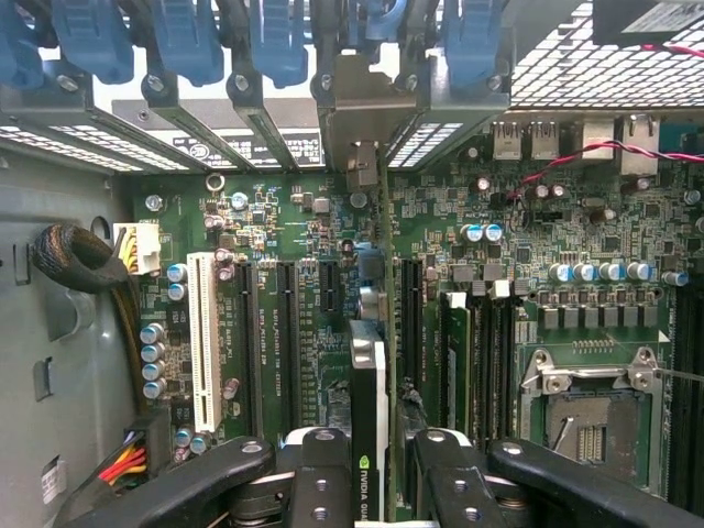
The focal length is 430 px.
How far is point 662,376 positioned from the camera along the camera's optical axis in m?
0.23

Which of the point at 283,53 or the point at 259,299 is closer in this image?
the point at 283,53

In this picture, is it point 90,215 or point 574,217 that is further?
point 574,217

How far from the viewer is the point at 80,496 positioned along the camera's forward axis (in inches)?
6.44

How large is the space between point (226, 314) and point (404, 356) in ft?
0.30

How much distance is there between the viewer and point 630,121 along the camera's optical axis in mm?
186

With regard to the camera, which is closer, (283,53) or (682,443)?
(283,53)

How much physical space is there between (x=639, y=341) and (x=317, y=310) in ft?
0.55

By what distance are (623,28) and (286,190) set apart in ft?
0.51

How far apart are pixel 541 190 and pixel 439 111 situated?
11.8 cm

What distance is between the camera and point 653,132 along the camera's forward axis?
7.37 inches

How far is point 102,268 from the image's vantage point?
0.544 feet

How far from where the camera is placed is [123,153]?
0.16 m

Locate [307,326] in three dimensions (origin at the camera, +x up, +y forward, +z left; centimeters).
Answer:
(-2.9, 21.9, 2.2)

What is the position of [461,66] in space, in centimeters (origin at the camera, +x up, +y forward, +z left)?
(4.5, 9.6, -2.5)

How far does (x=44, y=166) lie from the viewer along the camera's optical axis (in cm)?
15.8

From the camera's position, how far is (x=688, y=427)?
22.7 cm
